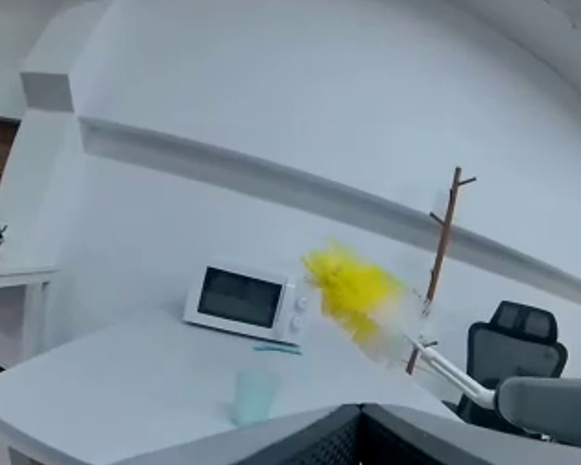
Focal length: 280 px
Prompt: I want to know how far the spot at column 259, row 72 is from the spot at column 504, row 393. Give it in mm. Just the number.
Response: 1530

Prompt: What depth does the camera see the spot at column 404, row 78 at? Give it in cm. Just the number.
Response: 135.6

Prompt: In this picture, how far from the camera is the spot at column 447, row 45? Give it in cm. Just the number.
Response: 139.4

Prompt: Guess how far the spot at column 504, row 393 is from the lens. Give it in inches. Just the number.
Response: 3.7

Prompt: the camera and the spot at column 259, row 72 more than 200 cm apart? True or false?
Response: false

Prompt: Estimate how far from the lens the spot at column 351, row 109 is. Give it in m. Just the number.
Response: 1.326

